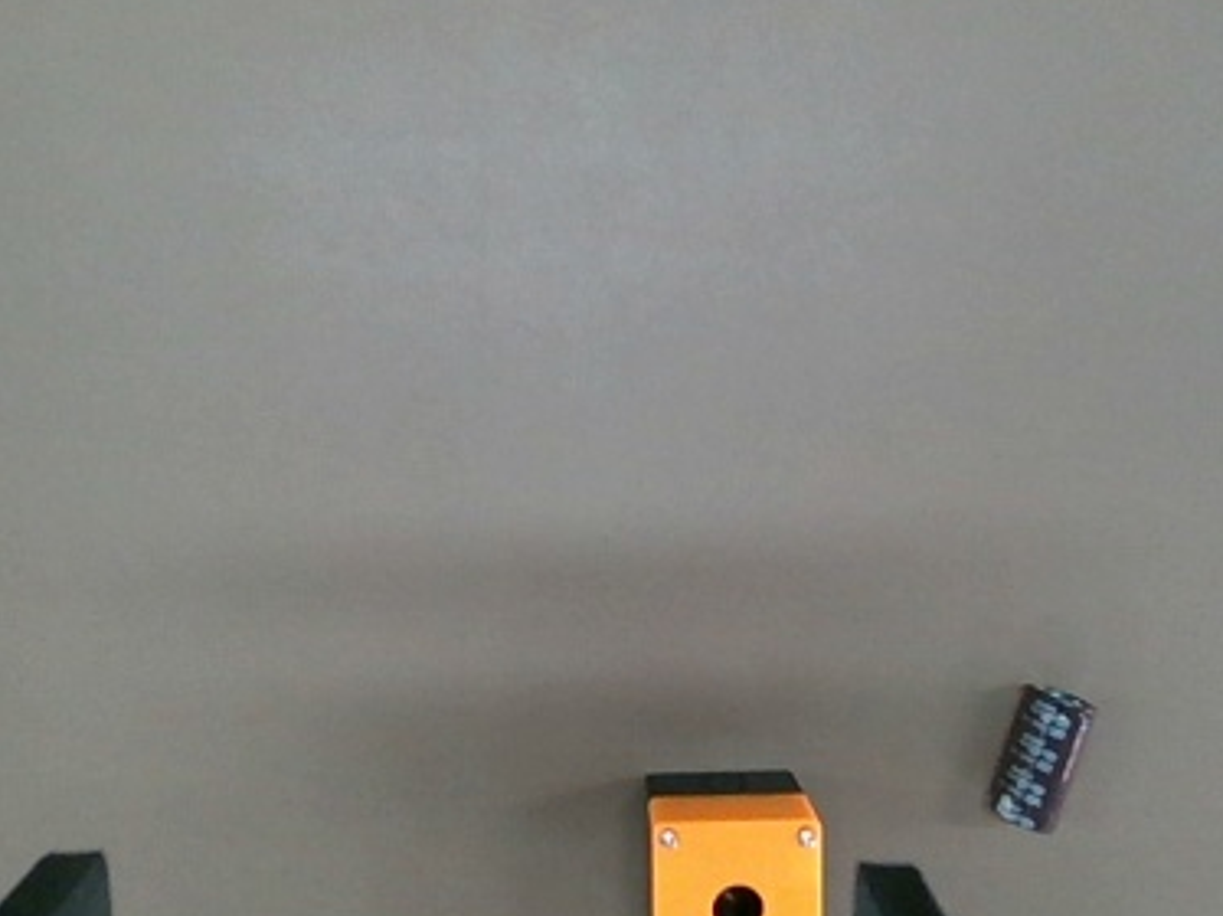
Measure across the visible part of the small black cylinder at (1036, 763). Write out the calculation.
Real span ~ 6.6 cm
Edges: (1016, 827), (1061, 690)
Apparent span = sqrt((1061 - 1016)**2 + (827 - 690)**2) = 144 px
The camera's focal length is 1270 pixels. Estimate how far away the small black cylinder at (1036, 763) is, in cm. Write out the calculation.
Depth = focal length * real span / apparent span = 1270 * 6.6 / 144 = 58.2 cm
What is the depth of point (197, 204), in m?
0.573
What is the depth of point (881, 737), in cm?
59.5
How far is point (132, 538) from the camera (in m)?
0.586
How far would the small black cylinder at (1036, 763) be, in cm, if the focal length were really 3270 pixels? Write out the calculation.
Depth = focal length * real span / apparent span = 3270 * 6.6 / 144 = 149.9 cm
